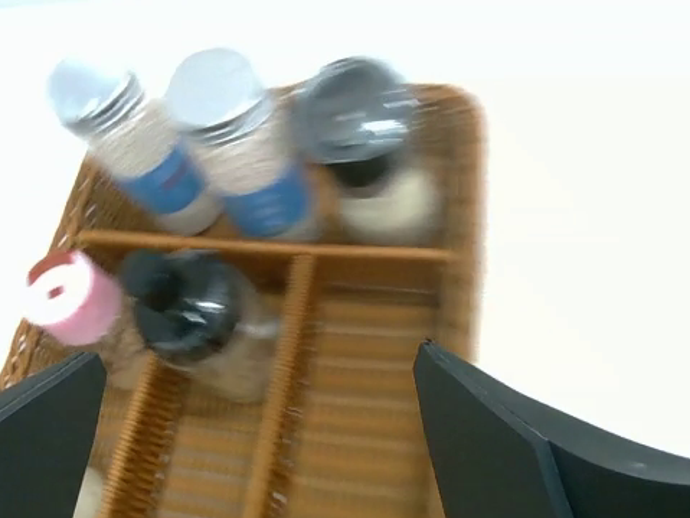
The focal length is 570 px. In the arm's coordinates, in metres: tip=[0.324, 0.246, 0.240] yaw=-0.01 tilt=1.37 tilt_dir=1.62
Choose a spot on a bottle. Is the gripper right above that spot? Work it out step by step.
Bottle: pixel (202, 318)
Going straight down, the gripper lands at: (372, 483)
Offset right in the image ≈ -0.062 m
Offset up in the image ≈ 0.065 m
Image right, in the arm's axes = (cos(yaw), sin(yaw)) = (cos(-0.01), sin(-0.01)) = (1.000, -0.010)
Image up, in the arm's axes = (-sin(yaw), cos(yaw)) = (0.010, 1.000)
Move = offset right × image right + offset up × image up = -0.062 × (1.000, -0.010) + 0.065 × (0.010, 1.000) = (-0.061, 0.066) m
New position = tip + move = (0.324, 0.246) + (-0.061, 0.066) = (0.263, 0.312) m
Distance to move = √((-0.061)² + 0.066²) = 0.090 m
Lined up (within 0.02 m)? 0.090 ≥ 0.02, so no
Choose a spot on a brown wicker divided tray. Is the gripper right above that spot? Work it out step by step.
Brown wicker divided tray: pixel (284, 512)
Going straight down, the gripper lands at: (372, 483)
Offset right in the image ≈ -0.053 m
Offset up in the image ≈ -0.014 m
Image right, in the arm's axes = (cos(yaw), sin(yaw)) = (cos(-0.01), sin(-0.01)) = (1.000, -0.010)
Image up, in the arm's axes = (-sin(yaw), cos(yaw)) = (0.010, 1.000)
Move = offset right × image right + offset up × image up = -0.053 × (1.000, -0.010) + (-0.014) × (0.010, 1.000) = (-0.053, -0.013) m
New position = tip + move = (0.324, 0.246) + (-0.053, -0.013) = (0.271, 0.233) m
Distance to move = √((-0.053)² + (-0.013)²) = 0.055 m
Lined up (within 0.02 m)? 0.055 ≥ 0.02, so no
